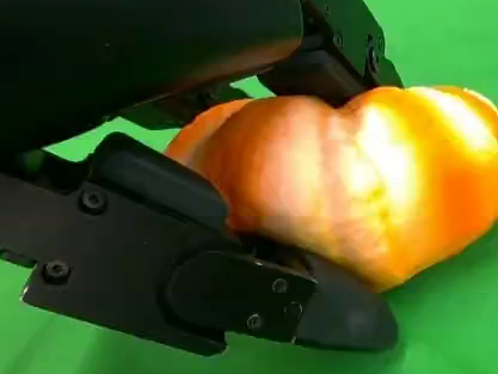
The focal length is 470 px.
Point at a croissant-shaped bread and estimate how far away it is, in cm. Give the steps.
Pixel: (373, 183)
Endpoints: (337, 109), (353, 270)
Size in pixels = √((353 - 337)² + (270 - 109)²) = 162 px
True size ≈ 4.0 cm
Distance from the camera = focal length × true size / size in pixels = 470 × 4.0 / 162 = 11.6 cm
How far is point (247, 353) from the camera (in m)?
0.131
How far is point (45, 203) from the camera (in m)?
0.077
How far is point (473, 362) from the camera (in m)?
0.114
